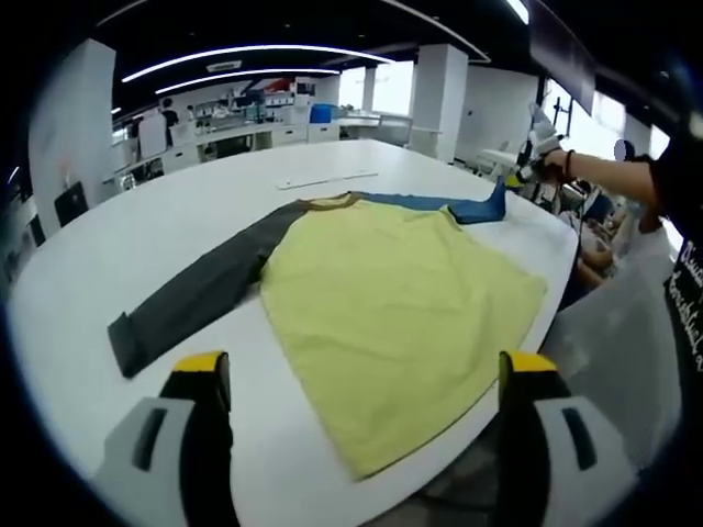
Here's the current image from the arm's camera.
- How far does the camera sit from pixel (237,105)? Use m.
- 4.230 m.
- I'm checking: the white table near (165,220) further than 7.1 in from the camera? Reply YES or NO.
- YES.
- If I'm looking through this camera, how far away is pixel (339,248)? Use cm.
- 33.4 cm.
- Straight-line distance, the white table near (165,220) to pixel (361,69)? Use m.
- 6.622 m.
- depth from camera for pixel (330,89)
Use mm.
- 5266 mm.
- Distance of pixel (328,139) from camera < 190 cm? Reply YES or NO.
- NO.
